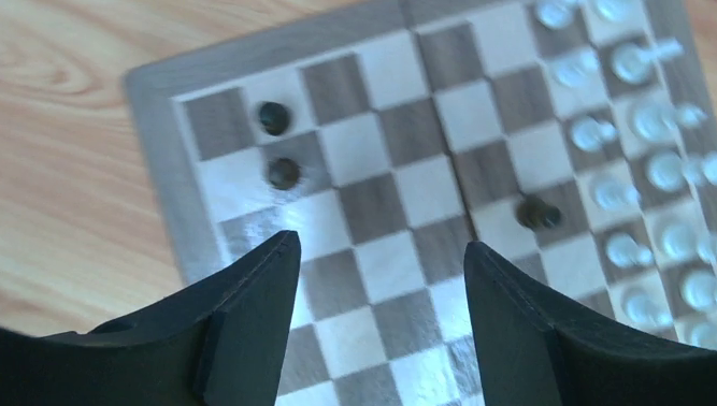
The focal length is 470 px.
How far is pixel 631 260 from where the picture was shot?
9.03 inches

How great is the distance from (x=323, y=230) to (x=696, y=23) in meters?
0.247

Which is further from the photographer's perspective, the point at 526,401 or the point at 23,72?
the point at 23,72

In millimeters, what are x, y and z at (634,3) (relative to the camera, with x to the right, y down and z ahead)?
(144, -104, 229)

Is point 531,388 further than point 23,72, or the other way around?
point 23,72

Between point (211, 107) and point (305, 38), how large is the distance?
57 millimetres

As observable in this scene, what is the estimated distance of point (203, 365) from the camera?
76 millimetres

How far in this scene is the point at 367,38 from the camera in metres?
0.227

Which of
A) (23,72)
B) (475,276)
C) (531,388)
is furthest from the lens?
(23,72)

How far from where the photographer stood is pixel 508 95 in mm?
230

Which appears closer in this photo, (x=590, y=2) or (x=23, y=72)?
(x=590, y=2)

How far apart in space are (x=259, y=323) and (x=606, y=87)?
0.214 meters

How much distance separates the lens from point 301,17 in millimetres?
252

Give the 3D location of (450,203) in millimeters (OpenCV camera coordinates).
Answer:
(47, 0, 232)

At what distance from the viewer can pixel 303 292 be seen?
0.235 metres

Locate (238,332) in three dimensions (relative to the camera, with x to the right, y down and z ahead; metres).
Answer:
(-0.023, 0.025, 0.092)

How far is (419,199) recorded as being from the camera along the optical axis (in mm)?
232

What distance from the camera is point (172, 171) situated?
0.230m

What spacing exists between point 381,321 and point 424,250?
0.042 meters

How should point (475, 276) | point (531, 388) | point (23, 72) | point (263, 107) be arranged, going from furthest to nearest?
point (23, 72)
point (263, 107)
point (475, 276)
point (531, 388)

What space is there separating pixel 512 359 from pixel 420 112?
0.513 ft

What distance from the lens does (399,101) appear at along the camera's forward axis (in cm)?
22.9

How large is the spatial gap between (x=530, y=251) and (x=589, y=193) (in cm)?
4.3
